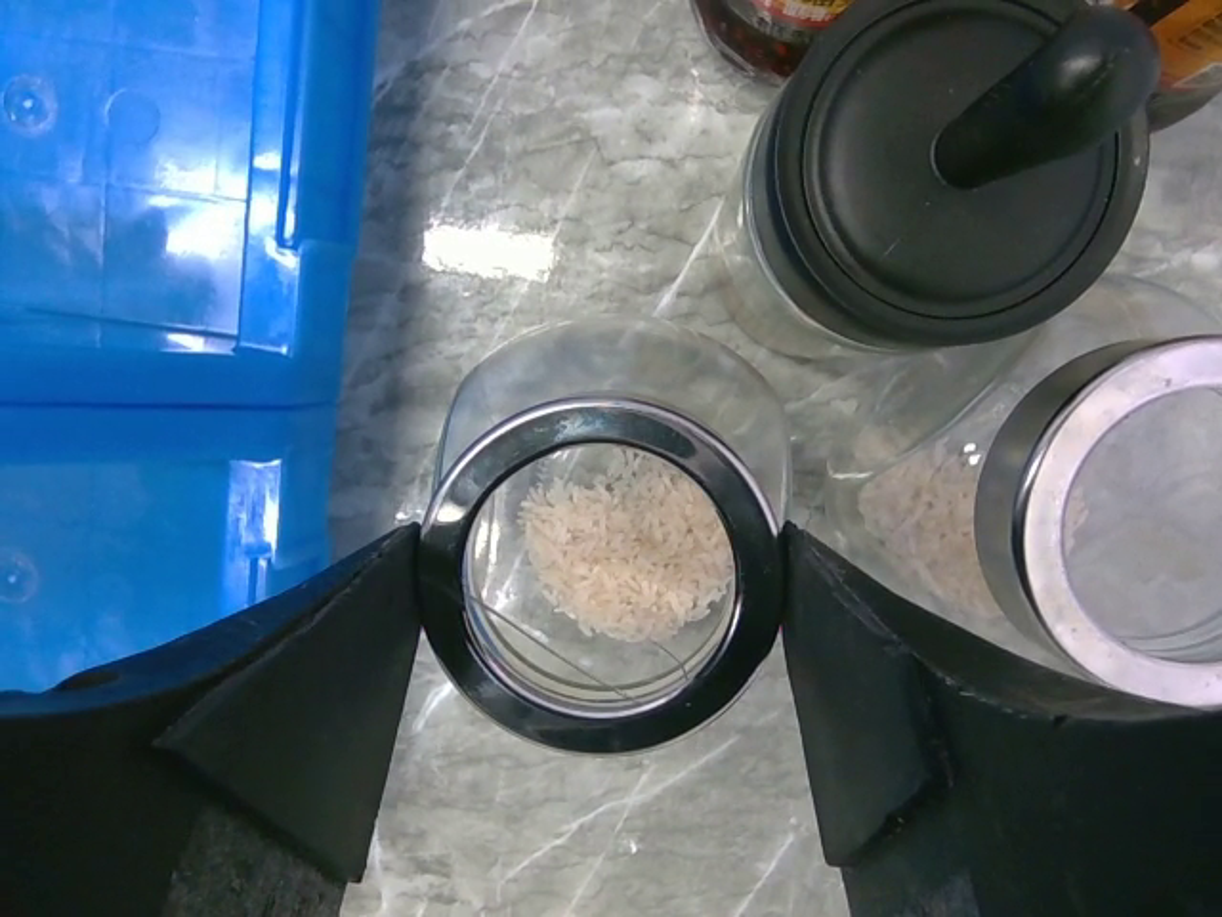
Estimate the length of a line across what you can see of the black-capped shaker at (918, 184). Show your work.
Physical span ≈ 5.9 cm
Edge pixels: (799, 71), (1055, 314)
Span in pixels = √((1055 - 799)² + (314 - 71)²) = 353 px
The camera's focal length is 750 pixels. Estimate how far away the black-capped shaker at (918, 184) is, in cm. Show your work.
Distance = focal length × physical span / span in pixels = 750 × 5.9 / 353 = 12.5 cm
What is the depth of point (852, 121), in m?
0.122
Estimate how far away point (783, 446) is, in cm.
23.5
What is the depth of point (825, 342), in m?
0.234
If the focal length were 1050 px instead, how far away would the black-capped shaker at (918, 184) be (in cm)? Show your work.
Distance = focal length × physical span / span in pixels = 1050 × 5.9 / 353 = 17.5 cm
